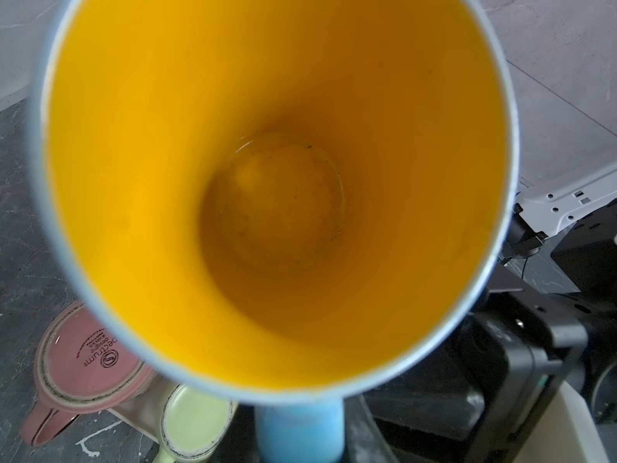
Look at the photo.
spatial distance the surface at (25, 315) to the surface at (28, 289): 2.8 cm.
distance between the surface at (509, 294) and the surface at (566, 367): 2.5 cm.
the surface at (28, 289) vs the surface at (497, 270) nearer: The surface at (497, 270).
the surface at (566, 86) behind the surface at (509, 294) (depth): 42.3 cm.
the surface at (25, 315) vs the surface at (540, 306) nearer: The surface at (540, 306).
